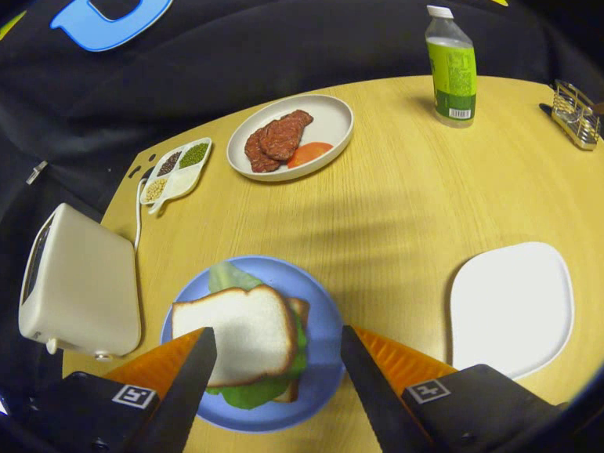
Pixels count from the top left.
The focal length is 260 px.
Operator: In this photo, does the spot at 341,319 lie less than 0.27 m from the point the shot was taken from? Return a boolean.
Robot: true
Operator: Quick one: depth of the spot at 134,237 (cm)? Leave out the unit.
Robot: 40.9
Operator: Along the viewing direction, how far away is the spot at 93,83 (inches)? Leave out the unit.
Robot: 15.6
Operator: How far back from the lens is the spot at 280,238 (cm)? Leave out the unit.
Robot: 29.6
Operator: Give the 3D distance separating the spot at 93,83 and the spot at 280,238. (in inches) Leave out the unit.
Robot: 27.5
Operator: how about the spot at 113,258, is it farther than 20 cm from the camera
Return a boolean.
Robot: true
